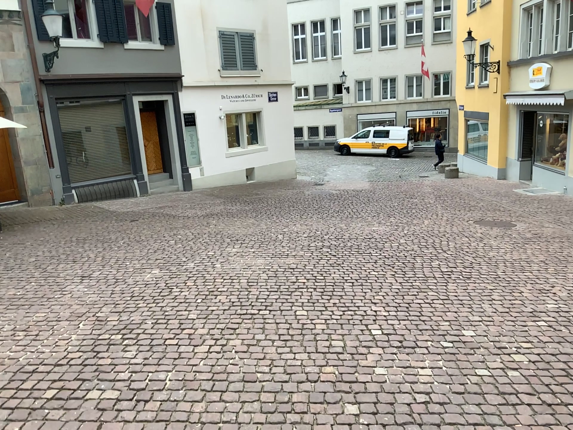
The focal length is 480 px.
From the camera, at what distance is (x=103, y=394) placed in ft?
9.43

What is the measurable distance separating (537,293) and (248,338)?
3.07 metres

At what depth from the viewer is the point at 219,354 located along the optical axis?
11.3 ft

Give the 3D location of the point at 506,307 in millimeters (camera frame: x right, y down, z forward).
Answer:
(2103, 859, 4473)

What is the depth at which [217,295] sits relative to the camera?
4.83 metres

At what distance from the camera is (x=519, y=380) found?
3.05 metres

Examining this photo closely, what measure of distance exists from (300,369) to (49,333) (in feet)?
6.75

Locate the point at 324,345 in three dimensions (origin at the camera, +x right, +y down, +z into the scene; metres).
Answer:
(0.32, 0.98, 3.59)

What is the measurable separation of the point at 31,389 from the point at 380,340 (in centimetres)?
242

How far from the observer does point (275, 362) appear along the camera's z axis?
10.8 feet

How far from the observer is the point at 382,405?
2.76m

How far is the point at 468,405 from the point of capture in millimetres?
2768

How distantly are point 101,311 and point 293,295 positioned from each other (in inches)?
72.4

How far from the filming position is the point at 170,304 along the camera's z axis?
4.54 metres

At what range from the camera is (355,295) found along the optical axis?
4875 millimetres

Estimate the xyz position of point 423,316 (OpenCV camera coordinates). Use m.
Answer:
(1.26, 0.90, 4.25)
